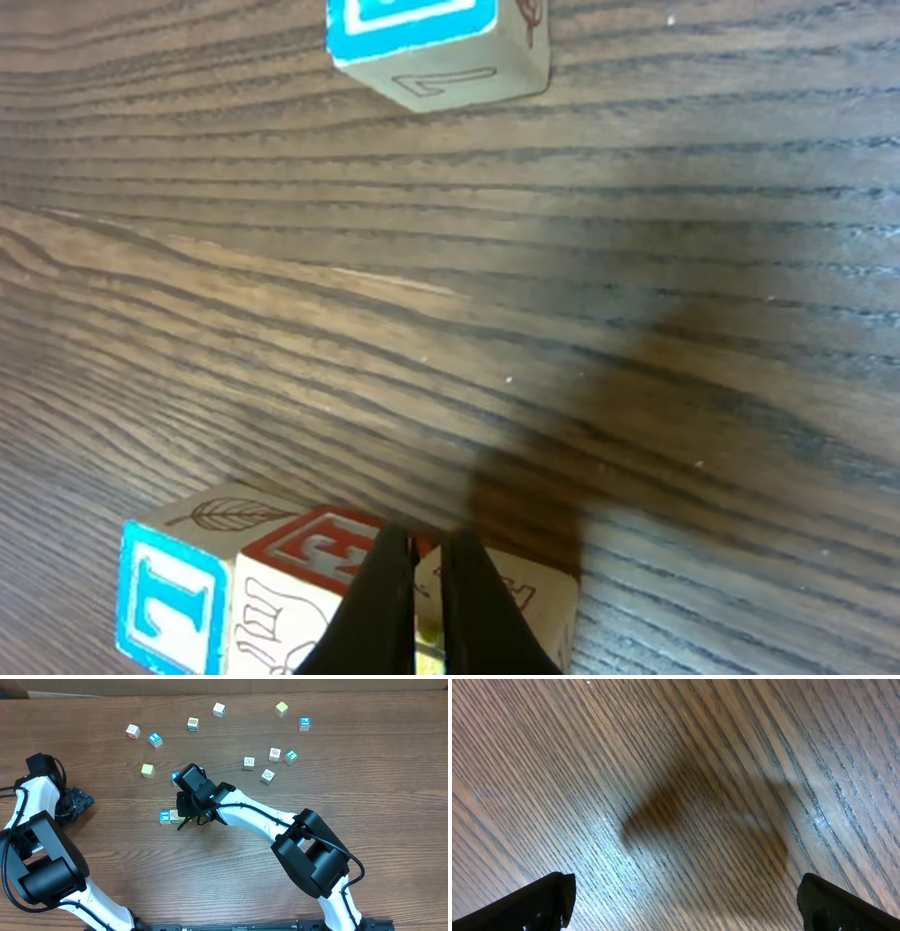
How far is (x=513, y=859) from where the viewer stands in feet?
0.449

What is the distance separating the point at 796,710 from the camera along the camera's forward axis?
0.310 feet

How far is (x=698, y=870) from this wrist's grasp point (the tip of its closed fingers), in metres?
0.026

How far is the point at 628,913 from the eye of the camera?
0.433ft

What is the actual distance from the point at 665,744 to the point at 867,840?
4.02 inches

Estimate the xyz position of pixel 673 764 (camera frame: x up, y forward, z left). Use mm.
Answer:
(19, 108, 2)

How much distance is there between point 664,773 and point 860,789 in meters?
0.086

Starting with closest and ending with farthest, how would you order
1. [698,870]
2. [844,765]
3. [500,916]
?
[500,916] → [844,765] → [698,870]

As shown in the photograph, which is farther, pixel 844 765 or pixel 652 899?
pixel 652 899

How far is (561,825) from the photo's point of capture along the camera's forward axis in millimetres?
126

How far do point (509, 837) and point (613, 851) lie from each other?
66 millimetres

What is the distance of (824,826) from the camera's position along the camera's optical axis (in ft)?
0.338

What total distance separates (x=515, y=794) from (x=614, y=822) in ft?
0.197

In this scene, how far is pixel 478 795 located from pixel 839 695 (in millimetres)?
190

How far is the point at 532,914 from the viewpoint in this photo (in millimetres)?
74

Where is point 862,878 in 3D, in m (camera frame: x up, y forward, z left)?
(-0.034, 0.106, -0.088)

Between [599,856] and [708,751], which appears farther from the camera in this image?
[599,856]

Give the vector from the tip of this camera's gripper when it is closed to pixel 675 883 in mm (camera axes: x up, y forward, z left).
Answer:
(-8, 27, 0)

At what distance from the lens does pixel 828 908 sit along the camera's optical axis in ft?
0.247

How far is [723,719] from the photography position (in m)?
0.100

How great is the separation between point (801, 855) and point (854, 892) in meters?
0.032

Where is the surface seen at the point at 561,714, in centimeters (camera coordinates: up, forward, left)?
(4.5, 11.2, 5.7)

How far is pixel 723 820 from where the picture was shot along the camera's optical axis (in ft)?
0.361

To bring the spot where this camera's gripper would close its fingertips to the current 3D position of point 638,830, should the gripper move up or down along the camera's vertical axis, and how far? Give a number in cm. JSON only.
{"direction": "up", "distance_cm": 2.1}

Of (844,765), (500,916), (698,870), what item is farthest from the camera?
(698,870)

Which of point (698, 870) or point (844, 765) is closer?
point (844, 765)

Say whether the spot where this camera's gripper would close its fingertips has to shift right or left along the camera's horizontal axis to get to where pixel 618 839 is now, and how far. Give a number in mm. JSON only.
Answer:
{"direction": "left", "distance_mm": 30}
